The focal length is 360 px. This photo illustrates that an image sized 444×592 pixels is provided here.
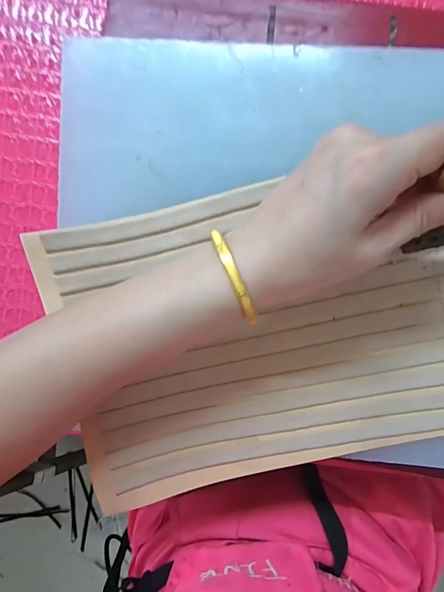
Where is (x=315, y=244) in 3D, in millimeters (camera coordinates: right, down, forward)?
(41, -21, 154)

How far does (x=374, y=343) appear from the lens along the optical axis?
226mm

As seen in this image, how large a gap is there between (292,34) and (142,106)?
112 mm

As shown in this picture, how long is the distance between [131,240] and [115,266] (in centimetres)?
2.0

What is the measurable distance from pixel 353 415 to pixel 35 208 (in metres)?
0.287

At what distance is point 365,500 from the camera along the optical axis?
32.8 cm

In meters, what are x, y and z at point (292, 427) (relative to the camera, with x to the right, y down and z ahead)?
(0.049, 0.091, 0.232)

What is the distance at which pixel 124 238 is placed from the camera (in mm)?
246

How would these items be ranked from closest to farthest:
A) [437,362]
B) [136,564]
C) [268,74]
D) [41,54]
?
[437,362]
[268,74]
[41,54]
[136,564]

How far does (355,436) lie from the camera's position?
22.7 centimetres

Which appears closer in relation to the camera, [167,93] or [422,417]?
[422,417]

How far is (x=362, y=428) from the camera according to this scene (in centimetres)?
22.6

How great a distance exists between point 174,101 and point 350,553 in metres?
0.386

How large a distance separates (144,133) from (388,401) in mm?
238

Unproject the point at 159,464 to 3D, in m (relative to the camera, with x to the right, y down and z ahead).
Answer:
(-0.042, 0.118, 0.241)

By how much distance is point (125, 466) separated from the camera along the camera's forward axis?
0.781 ft

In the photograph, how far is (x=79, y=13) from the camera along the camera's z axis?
301mm

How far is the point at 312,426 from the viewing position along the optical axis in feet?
0.749

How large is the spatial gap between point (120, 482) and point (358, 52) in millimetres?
312

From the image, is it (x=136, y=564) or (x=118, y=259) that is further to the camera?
(x=136, y=564)

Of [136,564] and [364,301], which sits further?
[136,564]

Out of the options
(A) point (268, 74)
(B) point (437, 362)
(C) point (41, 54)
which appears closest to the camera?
(B) point (437, 362)

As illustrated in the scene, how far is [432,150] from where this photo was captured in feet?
0.463
